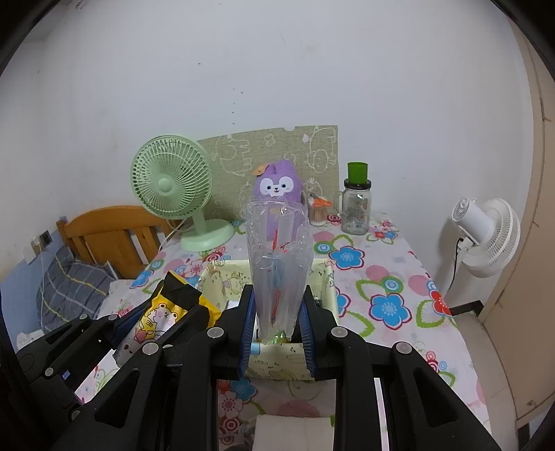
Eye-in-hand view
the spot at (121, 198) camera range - 69.7 centimetres
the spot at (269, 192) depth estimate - 55.6 centimetres
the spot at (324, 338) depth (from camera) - 7.5 centimetres
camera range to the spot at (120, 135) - 56.8 centimetres
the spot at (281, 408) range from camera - 20.8 centimetres
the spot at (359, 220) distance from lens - 52.1 centimetres
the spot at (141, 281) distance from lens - 46.4 centimetres
